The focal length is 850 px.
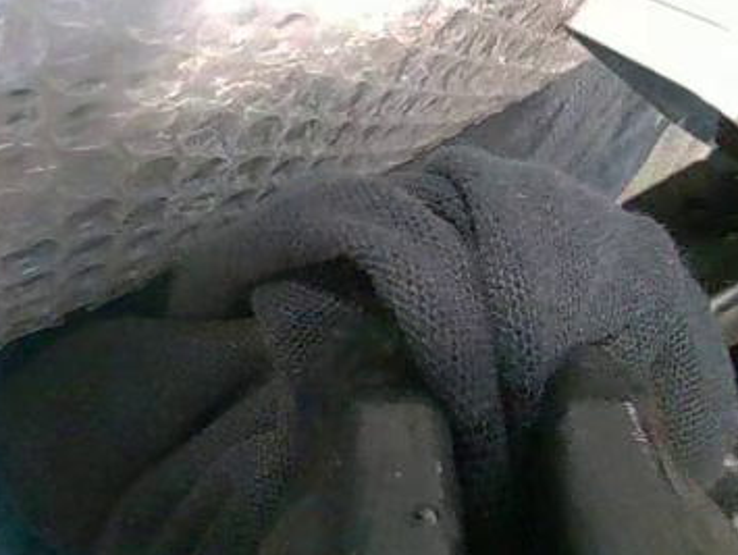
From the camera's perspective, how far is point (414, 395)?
7.5 centimetres

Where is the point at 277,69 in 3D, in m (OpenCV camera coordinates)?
(-0.012, -0.028, 0.115)

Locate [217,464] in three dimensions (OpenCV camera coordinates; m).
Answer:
(-0.020, 0.024, 0.111)

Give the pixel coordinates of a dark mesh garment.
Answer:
[431, 256]

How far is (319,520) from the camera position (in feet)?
0.21

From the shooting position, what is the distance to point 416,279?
8.0 cm

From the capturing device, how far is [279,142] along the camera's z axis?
137mm

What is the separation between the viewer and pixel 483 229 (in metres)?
0.09

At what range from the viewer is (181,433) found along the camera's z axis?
0.410 feet

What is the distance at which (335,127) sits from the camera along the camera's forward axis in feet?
0.49

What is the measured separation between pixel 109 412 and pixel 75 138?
0.169 ft

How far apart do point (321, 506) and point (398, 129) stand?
0.367ft

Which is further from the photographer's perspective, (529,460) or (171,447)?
(171,447)

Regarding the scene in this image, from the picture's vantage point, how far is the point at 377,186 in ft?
0.32

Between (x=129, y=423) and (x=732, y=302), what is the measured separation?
98mm

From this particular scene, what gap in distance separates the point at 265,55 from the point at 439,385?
0.06 meters

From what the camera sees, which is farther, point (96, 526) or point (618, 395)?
point (96, 526)

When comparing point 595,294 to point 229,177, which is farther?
point 229,177
